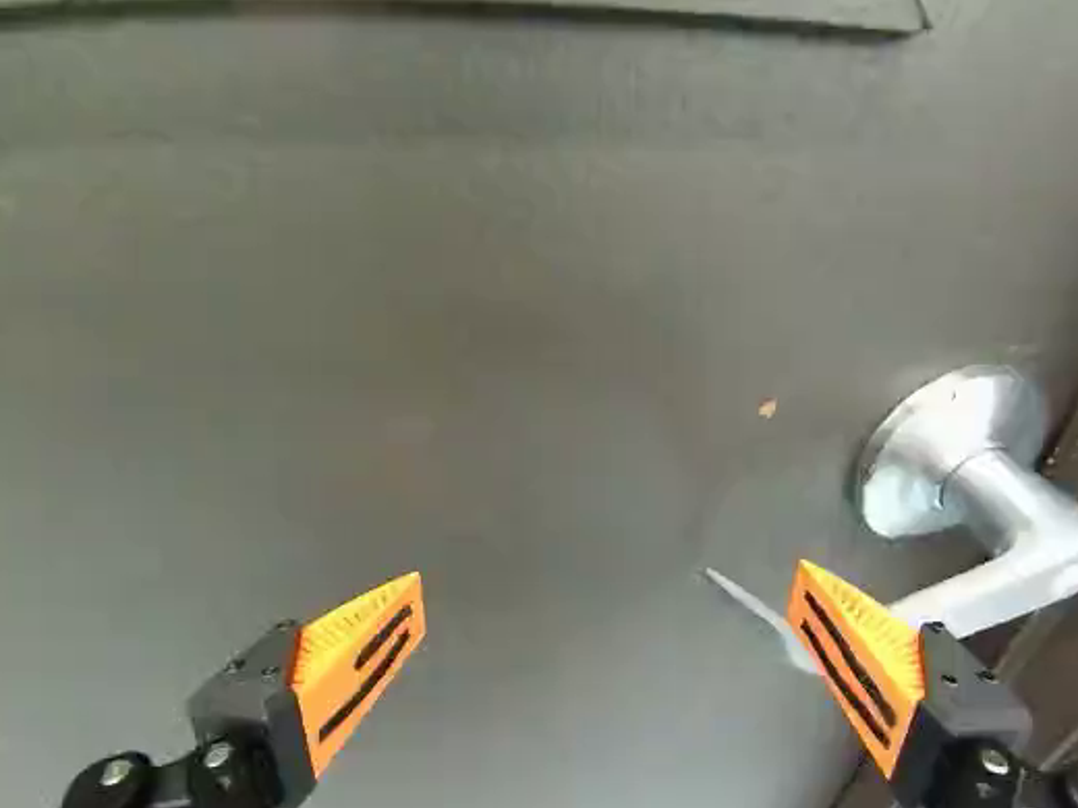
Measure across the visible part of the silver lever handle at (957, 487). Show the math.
Physical size ≈ 8.6 cm
Endpoints: (906, 400), (1030, 610)
Size in the image = √((1030 - 906)² + (610 - 400)²) = 244 px
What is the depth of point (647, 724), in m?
0.298
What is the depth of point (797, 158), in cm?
14.5
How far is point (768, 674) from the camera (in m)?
0.295
